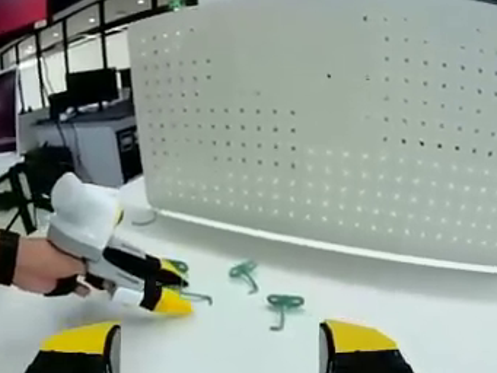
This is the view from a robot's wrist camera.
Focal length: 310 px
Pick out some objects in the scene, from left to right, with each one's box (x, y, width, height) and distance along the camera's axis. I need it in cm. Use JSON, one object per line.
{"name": "black computer monitor", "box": [48, 92, 26, 29], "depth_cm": 257.5}
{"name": "black computer monitor", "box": [66, 68, 54, 40], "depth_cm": 280.5}

